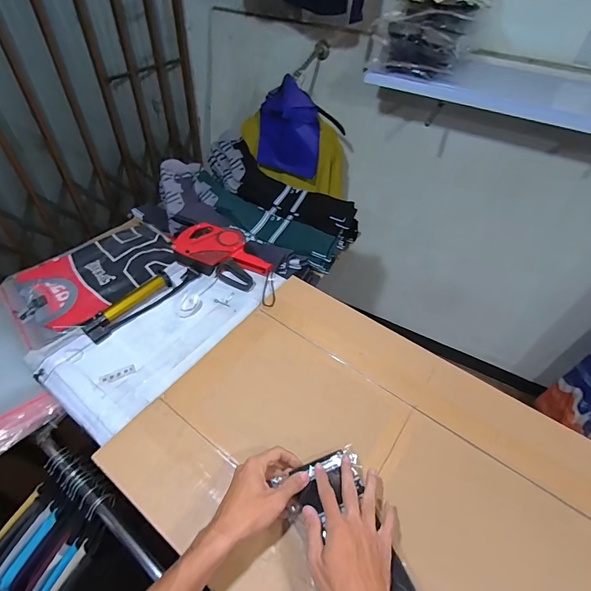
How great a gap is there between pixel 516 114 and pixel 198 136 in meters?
1.553

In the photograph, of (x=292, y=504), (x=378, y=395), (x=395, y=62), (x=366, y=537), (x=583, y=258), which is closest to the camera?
(x=366, y=537)

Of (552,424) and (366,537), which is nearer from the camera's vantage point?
(366,537)

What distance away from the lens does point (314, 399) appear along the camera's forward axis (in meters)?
0.660

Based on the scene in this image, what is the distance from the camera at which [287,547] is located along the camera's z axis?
48.9cm

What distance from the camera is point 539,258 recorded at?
1410 mm

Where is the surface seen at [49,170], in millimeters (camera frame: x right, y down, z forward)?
(-1125, -572, 1663)

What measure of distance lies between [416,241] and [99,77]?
5.163ft

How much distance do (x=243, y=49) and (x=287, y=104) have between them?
58.7cm

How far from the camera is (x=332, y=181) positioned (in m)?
1.478

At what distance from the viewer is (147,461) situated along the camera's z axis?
0.546 meters

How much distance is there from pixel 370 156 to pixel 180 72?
3.539 feet

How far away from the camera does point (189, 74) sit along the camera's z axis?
1857 mm

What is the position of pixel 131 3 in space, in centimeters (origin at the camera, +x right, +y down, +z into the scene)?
(-70.0, -124.8, 155.2)

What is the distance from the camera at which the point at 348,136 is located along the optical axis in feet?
5.186

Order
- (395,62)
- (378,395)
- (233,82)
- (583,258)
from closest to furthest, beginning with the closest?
(378,395), (395,62), (583,258), (233,82)

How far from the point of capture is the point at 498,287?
1521mm

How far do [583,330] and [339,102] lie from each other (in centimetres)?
137.0

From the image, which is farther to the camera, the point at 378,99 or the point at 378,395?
the point at 378,99

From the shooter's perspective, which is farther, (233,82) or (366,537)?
(233,82)

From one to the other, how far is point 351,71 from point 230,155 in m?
0.676

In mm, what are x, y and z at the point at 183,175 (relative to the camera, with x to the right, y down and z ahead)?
(-329, -351, 1062)

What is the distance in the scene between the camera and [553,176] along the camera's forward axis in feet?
4.304
